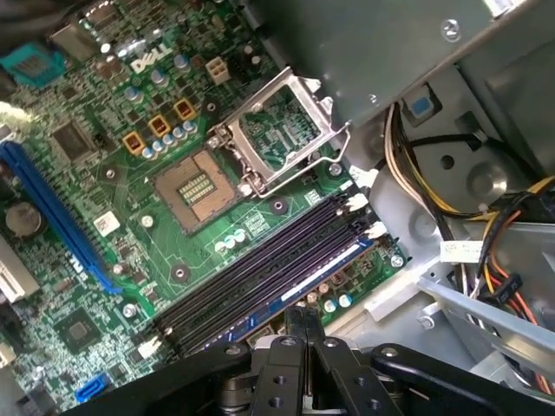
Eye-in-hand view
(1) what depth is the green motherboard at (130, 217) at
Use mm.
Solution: Somewhere near 213 millimeters.
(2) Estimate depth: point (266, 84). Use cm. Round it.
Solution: Around 20 centimeters.
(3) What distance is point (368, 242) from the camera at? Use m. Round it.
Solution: Estimated at 0.19 meters.
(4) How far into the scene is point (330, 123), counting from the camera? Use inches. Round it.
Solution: Looks like 8 inches.
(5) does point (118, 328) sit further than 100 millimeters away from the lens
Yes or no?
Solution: yes
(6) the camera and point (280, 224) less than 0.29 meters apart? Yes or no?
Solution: yes
